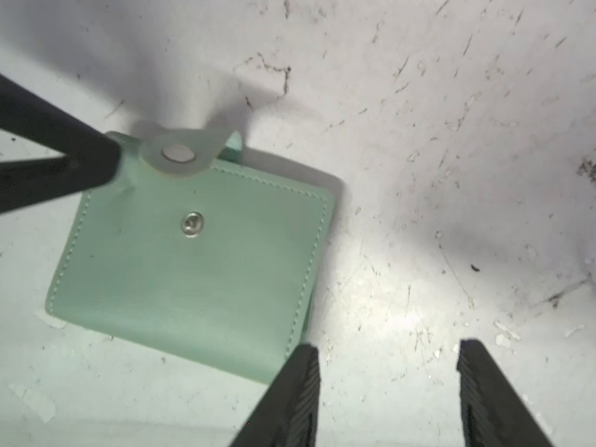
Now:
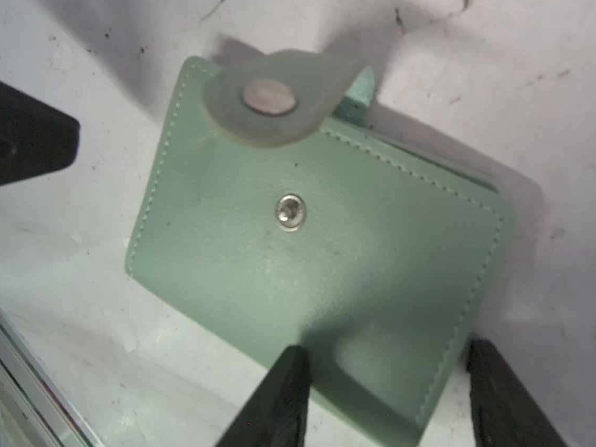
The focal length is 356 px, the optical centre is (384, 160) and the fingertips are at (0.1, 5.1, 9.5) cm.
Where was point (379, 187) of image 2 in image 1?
[251, 196]
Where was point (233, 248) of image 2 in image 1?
[147, 258]
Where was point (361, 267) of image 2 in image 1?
[243, 250]
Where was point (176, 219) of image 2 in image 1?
[98, 251]
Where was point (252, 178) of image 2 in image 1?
[162, 208]
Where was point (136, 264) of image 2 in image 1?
[56, 303]
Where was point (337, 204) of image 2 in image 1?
[225, 212]
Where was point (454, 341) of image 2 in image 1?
[307, 284]
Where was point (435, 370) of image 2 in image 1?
[298, 306]
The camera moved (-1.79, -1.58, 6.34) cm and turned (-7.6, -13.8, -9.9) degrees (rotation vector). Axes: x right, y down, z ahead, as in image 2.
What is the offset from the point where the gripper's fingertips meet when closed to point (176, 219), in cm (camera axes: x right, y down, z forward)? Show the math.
Match in image 1: (98, 251)
Lens distortion: small, but non-square pixels can throw off triangulation
Depth by eye ≈ 10.9 cm
Right of the camera = (x - centre x) × depth / focal length = (176 - 384) × 10.9 / 356 = -6.4 cm
Down from the camera = (y - centre y) × depth / focal length = (219 - 160) × 10.9 / 356 = 1.8 cm
Offset = (right, down, depth) - fingertips = (-6.4, 1.8, 10.9) - (0.1, 5.1, 9.5) = (-6.5, -3.3, 1.4) cm
Between the fingers? no
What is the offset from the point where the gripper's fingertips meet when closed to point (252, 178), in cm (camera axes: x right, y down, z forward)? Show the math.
Match in image 1: (162, 208)
Lens distortion: small, but non-square pixels can throw off triangulation
Depth by eye ≈ 9.9 cm
Right of the camera = (x - centre x) × depth / focal length = (252 - 384) × 9.9 / 356 = -3.7 cm
Down from the camera = (y - centre y) × depth / focal length = (178 - 160) × 9.9 / 356 = 0.5 cm
Offset = (right, down, depth) - fingertips = (-3.7, 0.5, 9.9) - (0.1, 5.1, 9.5) = (-3.8, -4.6, 0.4) cm
Between the fingers? no
